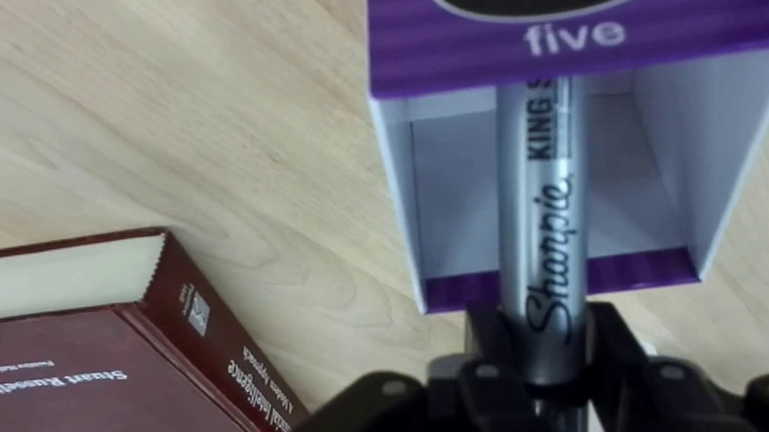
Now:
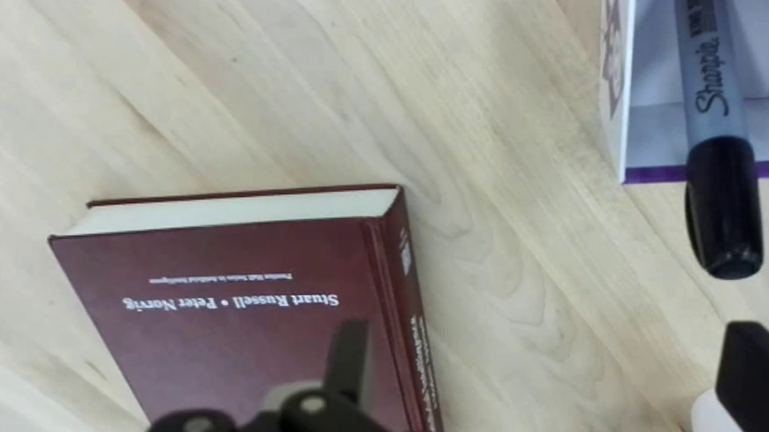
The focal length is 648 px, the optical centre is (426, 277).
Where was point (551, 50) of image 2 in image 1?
[321, 59]
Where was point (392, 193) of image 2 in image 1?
[156, 243]
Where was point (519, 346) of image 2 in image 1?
[372, 343]
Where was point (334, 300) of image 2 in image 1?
[121, 375]
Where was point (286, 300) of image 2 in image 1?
[61, 381]
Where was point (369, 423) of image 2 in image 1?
on the gripper
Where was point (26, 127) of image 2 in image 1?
out of view
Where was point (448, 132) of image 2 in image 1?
[208, 167]
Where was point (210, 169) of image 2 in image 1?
out of view
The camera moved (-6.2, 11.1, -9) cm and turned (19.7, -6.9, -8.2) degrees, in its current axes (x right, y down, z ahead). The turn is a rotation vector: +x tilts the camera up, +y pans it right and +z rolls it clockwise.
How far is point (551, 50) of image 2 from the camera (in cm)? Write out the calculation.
In image 1: (321, 59)
Lens distortion: small
Corrected for the turn = (321, 59) rotated by (-19.7, 6.9, 8.2) degrees = (419, 284)
Disparity in y = 284 − 50 = 234 px
Pixels from centre = 284 − 277 = 7 px
Depth = (focal length × move down − pixels from centre × move ahead) / disparity = (648 × 11.1 − 7 × (-9)) / 234 = (7192.8 − (-63)) / 234 = 7255.8 / 234 = 31.0 cm
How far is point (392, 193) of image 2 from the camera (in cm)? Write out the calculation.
In image 1: (156, 243)
Lens distortion: small
Corrected for the turn = (156, 243) rotated by (-19.7, 6.9, 8.2) degrees = (229, 434)
Disparity in y = 434 − 193 = 241 px
Pixels from centre = 434 − 277 = 157 px
Depth = (focal length × move down − pixels from centre × move ahead) / disparity = (648 × 11.1 − 157 × (-9)) / 241 = (7192.8 − (-1413)) / 241 = 8605.8 / 241 = 35.7 cm
